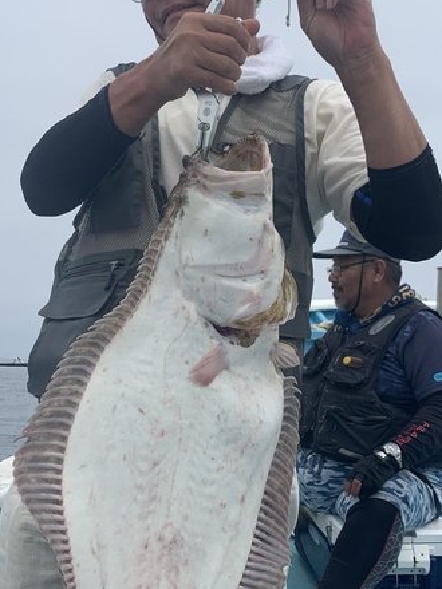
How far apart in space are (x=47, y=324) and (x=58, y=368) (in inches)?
12.5

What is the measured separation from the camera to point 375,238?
6.26 ft

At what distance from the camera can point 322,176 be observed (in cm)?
198

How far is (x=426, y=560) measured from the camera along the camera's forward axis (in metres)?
3.64

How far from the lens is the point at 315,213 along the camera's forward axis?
2.06m

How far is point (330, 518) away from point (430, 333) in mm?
1068

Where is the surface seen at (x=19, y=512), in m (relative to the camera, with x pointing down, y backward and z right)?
(0.47, -1.69, -0.44)

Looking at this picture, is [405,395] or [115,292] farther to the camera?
[405,395]

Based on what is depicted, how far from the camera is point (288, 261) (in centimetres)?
195

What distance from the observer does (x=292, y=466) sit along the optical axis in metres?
1.67

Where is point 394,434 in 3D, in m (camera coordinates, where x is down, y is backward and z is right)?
(0.71, -3.99, 0.88)

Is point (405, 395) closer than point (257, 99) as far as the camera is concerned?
No

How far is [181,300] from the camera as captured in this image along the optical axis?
5.18ft

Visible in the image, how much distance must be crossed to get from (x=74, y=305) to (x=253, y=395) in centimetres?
49

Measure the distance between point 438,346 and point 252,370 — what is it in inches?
102

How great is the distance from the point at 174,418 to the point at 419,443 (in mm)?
2537

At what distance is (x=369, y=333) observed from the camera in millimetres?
4151

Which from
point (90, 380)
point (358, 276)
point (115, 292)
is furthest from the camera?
point (358, 276)

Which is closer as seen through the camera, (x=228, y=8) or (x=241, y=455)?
(x=241, y=455)

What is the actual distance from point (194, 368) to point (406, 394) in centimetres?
273

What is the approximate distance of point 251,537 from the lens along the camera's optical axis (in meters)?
1.57

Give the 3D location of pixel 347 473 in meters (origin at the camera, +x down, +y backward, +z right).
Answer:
(0.91, -3.97, 0.64)

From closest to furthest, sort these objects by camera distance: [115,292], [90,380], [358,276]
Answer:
[90,380]
[115,292]
[358,276]
